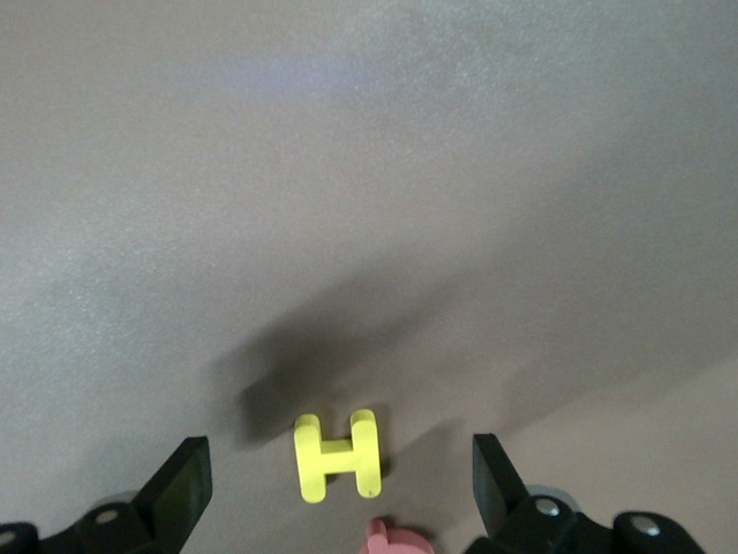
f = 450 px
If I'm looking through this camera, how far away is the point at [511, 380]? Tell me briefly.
Depth: 16.2 cm.
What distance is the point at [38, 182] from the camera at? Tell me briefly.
Depth: 14.1 cm.
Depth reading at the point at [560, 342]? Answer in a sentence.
I'd say 16.0 cm.
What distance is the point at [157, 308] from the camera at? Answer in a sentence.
It's about 15.2 cm away.
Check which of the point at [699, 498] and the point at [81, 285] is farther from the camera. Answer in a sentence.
My answer is the point at [699, 498].
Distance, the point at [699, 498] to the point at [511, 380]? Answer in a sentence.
My estimate is 9.5 cm.
